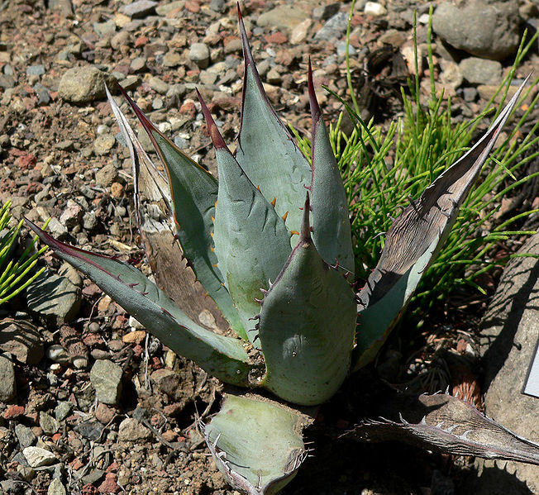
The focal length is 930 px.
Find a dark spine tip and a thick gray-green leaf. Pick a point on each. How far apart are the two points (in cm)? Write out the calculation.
Dark spine tip: pixel (312, 99), depth ≈ 60.1 cm
Thick gray-green leaf: pixel (418, 243), depth ≈ 67.9 cm
Difference across the image ≈ 12.2 cm
Depth difference = 67.9 - 60.1 = 7.8 cm
Total distance = √(difference across the image² + depth difference²) = √(12.2² + 7.8²) = 14.5 cm
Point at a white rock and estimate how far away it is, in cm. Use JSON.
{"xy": [39, 457], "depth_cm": 73.2}
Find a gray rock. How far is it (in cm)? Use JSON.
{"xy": [83, 84], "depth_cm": 98.3}
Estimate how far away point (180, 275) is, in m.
0.727
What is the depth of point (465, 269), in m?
0.828
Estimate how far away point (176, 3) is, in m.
1.126
